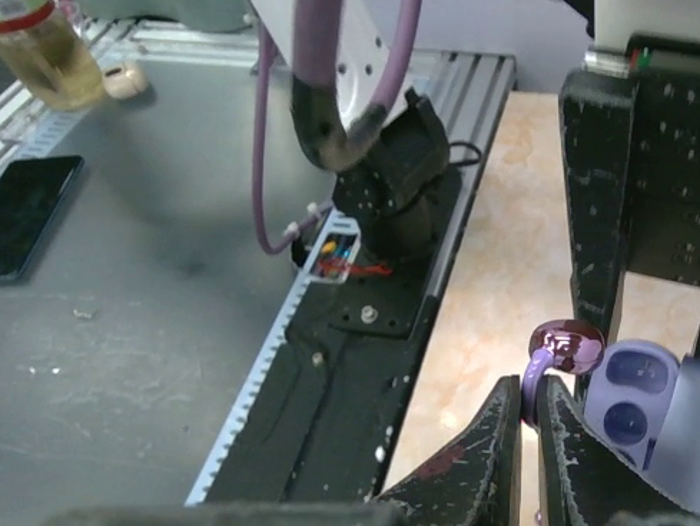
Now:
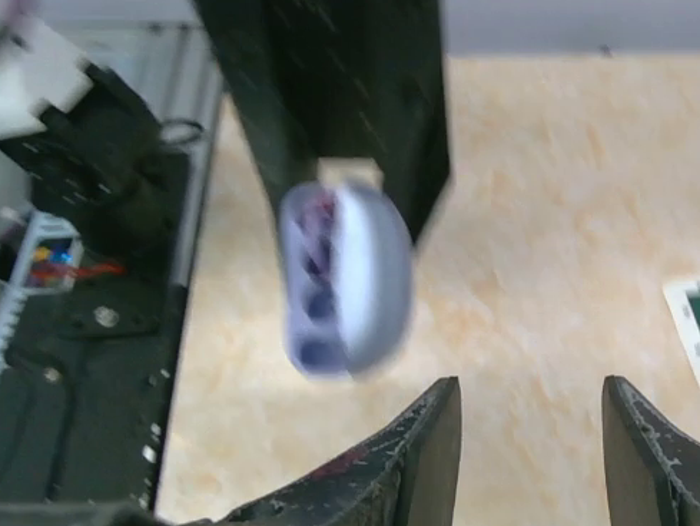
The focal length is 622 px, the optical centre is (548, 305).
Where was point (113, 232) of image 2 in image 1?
[389, 239]
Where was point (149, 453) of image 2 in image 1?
[380, 453]
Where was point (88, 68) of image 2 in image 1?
[408, 94]
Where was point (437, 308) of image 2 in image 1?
hidden
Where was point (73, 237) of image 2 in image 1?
[356, 236]
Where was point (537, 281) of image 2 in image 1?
out of view
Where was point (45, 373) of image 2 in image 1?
[313, 356]
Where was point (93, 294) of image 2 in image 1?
[362, 291]
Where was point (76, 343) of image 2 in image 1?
[341, 333]
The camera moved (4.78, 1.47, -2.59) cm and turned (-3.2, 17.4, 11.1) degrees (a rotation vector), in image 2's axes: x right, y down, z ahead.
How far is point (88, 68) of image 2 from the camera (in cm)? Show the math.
In image 1: (408, 94)
Lens distortion: too large to triangulate
Depth ≈ 40.8 cm
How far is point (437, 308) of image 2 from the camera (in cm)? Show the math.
In image 1: hidden, so can't triangulate
Depth ≈ 52.1 cm
